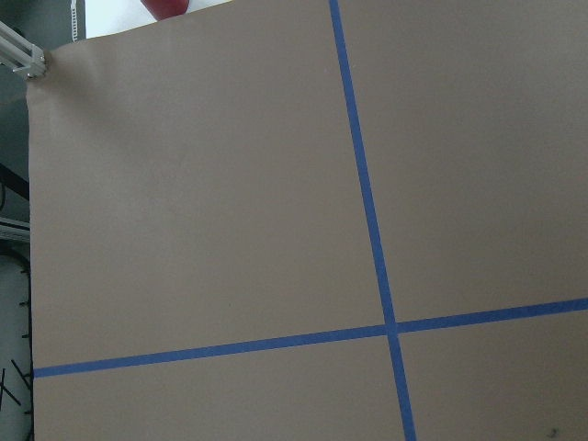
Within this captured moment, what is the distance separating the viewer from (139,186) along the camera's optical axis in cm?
49.0

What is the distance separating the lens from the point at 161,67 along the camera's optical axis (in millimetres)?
511

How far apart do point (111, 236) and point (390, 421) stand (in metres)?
0.353

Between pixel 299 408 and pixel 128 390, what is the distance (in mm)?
186

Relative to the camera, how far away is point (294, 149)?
0.459 metres

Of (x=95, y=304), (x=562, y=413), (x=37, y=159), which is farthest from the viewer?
(x=37, y=159)

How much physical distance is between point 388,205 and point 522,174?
129mm

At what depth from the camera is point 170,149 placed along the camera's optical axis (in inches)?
19.28

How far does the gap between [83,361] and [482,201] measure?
45.1 cm

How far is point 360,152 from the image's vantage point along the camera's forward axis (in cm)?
44.4

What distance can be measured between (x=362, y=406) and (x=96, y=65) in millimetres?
499

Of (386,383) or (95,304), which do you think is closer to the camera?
(386,383)

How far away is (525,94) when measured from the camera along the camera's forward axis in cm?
41.9

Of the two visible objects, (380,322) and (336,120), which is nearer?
(380,322)

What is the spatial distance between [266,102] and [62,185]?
0.266 m

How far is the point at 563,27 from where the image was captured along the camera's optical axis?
423 mm

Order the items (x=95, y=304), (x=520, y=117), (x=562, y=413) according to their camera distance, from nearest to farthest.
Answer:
1. (x=562, y=413)
2. (x=520, y=117)
3. (x=95, y=304)

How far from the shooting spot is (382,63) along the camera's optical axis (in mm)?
455

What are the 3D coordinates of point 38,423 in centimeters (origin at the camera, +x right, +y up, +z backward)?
(-28.2, -22.1, -46.8)

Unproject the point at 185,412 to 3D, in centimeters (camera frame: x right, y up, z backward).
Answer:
(-11.2, -19.4, -43.7)

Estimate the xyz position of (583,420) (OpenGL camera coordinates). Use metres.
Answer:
(0.250, -0.170, -0.365)

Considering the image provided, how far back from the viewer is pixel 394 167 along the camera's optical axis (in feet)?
1.424

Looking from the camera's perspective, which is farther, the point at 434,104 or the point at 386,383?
the point at 434,104
